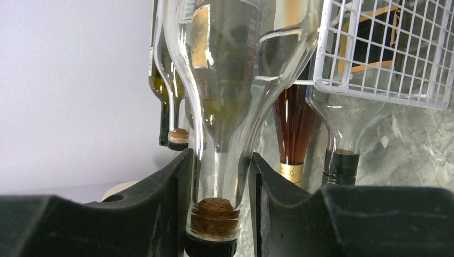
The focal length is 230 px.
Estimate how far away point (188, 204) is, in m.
0.116
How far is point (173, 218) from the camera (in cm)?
8.8
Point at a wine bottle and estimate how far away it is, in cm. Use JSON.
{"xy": [294, 113], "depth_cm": 27.8}
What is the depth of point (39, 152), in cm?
71.5
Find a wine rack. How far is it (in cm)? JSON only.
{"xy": [411, 25], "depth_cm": 15.3}
